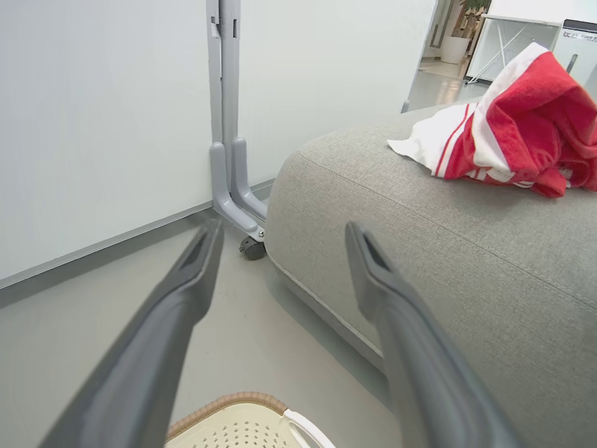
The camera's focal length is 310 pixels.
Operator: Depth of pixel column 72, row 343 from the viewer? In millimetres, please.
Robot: 505 millimetres
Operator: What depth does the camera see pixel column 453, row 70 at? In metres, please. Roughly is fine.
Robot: 3.98 metres
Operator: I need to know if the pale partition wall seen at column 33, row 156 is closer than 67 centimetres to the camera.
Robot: Yep
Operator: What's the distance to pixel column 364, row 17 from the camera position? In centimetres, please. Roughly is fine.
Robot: 88 centimetres
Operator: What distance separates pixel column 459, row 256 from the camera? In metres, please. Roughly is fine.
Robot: 0.35 metres
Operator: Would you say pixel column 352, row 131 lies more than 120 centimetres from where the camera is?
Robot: Nope
